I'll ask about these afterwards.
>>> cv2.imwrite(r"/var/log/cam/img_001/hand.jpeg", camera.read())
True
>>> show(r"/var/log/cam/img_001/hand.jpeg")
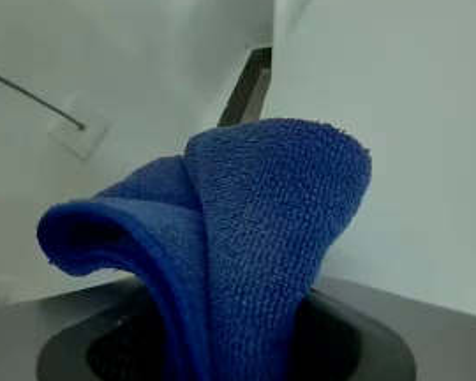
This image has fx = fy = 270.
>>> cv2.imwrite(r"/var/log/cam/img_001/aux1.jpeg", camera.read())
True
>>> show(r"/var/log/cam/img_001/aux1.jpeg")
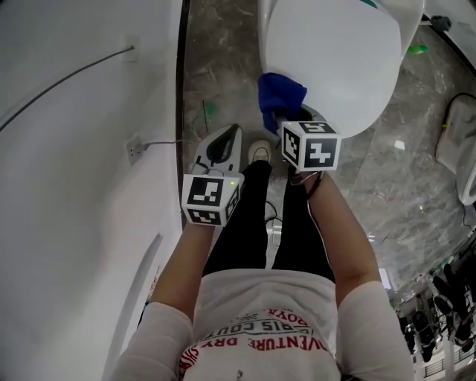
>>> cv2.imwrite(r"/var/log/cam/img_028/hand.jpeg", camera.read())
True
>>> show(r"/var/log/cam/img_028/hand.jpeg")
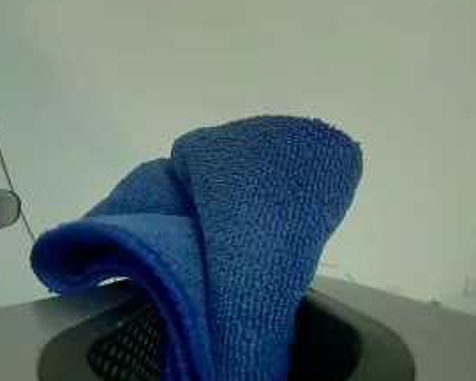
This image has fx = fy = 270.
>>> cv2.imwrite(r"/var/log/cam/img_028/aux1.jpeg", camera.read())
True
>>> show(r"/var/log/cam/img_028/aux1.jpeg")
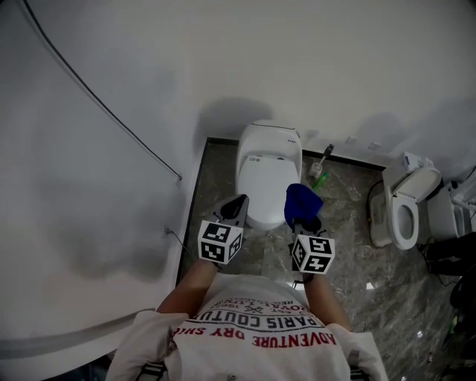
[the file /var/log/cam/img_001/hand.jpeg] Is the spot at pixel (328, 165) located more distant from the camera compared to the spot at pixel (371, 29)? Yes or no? No
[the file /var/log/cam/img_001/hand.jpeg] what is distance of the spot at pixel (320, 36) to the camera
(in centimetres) Looks like 21.8 cm.
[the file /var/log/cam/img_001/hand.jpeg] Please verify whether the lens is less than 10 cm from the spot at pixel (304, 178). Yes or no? Yes
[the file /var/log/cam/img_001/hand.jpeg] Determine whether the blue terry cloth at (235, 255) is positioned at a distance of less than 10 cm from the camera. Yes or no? Yes
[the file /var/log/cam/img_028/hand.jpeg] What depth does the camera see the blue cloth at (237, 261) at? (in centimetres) I'd say 7.3 cm.
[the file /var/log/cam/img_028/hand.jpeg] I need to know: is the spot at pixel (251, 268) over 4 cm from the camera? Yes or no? Yes
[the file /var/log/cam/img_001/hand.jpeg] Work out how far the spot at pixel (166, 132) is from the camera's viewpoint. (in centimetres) I'd say 63.6 cm.
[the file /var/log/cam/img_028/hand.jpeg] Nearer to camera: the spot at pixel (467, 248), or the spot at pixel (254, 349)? It looks like the spot at pixel (254, 349) is nearer.
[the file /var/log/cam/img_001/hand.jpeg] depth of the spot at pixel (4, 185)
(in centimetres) I'd say 36.2 cm.
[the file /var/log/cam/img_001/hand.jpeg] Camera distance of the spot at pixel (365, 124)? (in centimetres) That's 17.5 cm.
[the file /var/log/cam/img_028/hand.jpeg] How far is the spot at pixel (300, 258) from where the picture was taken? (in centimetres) About 7.6 cm from the camera.
